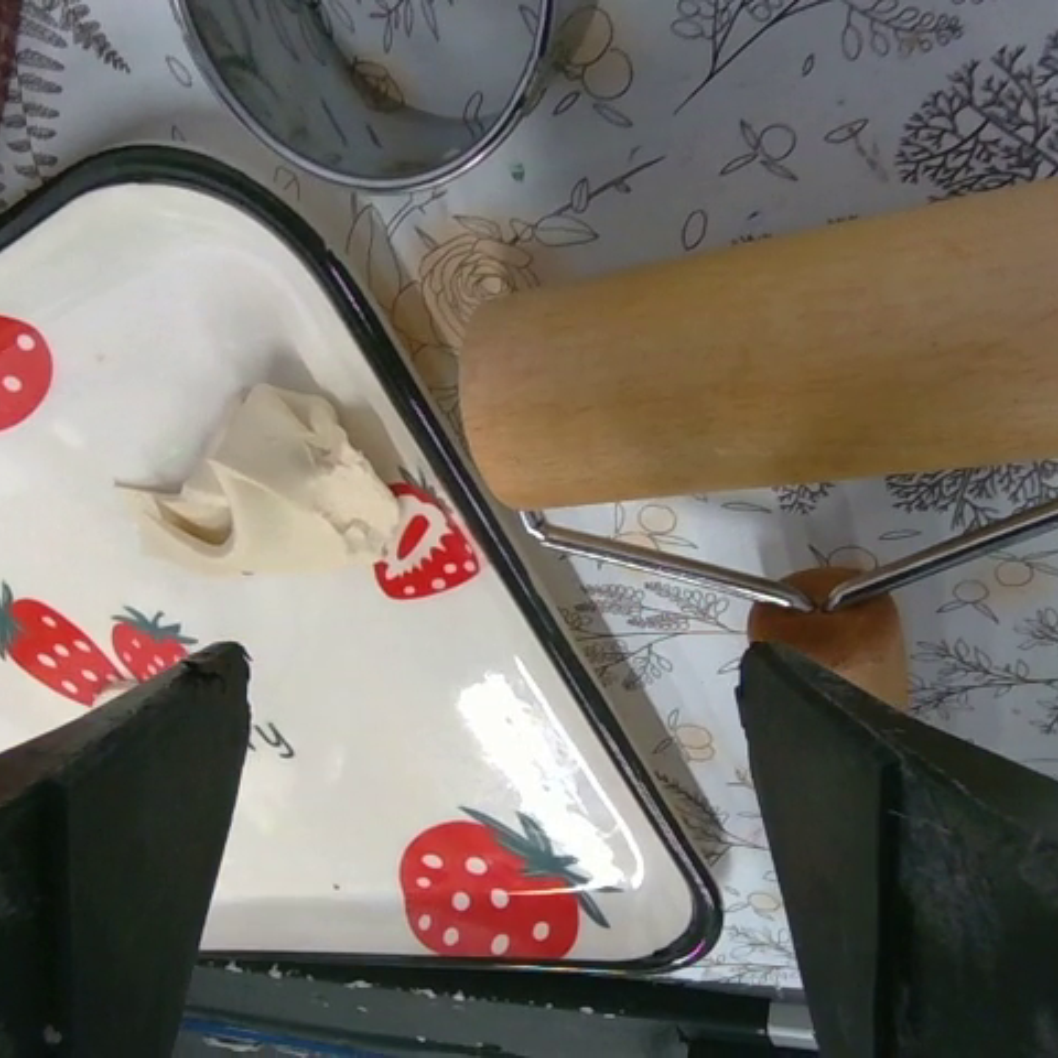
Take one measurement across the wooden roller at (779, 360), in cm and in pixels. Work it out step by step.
Actual size ≈ 3.7 cm
Endpoints: (762, 241), (797, 483)
Apparent size = √((797 − 762)² + (483 − 241)²) = 245 px
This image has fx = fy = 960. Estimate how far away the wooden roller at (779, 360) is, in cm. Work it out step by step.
Depth = focal length × actual size ÷ apparent size = 960 × 3.7 ÷ 245 = 14.5 cm
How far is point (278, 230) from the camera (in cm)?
17.8
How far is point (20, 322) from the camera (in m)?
0.23
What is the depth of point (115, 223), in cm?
19.6
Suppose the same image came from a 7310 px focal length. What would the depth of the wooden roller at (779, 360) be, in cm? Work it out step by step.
Depth = focal length × actual size ÷ apparent size = 7310 × 3.7 ÷ 245 = 110.4 cm
